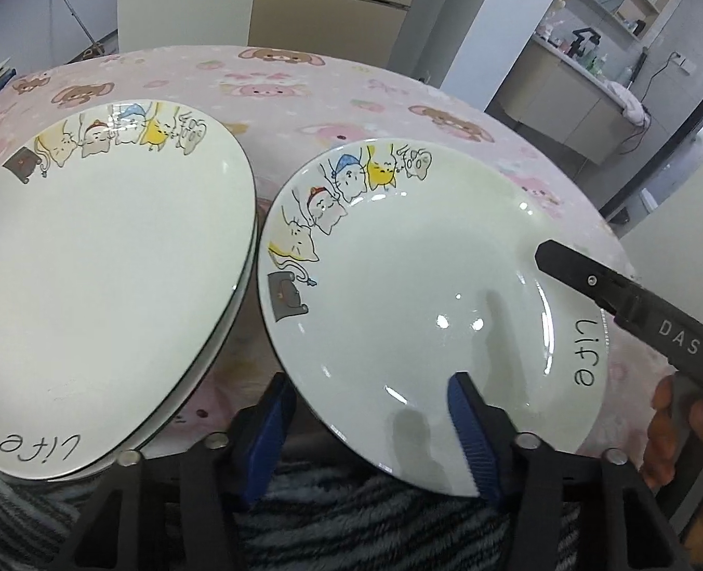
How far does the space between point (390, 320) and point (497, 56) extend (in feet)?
4.344

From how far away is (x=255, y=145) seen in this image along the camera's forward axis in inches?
7.87

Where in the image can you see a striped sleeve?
(372, 532)

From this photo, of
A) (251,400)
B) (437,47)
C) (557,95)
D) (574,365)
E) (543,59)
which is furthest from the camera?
(437,47)

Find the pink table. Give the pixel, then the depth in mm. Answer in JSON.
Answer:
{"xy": [320, 86], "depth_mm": 267}

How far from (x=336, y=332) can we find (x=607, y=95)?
66.51 inches

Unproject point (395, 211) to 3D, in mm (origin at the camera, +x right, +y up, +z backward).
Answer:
(26, 44, -185)

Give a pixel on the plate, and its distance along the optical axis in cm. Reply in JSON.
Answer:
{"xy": [424, 288], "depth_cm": 16.6}

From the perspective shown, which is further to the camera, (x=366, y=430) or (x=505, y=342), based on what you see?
(x=505, y=342)

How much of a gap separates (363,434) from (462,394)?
35 mm

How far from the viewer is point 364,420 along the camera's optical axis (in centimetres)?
10.7

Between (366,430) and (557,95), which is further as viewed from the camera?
(557,95)

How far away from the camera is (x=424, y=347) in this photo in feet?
0.486

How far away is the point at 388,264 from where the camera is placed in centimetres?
16.7

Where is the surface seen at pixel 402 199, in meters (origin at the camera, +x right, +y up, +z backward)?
(0.031, 0.054, -0.191)

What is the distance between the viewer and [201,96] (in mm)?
223

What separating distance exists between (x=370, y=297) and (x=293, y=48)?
1143mm

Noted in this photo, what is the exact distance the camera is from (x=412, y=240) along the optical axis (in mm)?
180

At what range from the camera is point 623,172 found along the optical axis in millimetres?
1251

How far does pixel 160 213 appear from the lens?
14.3 cm
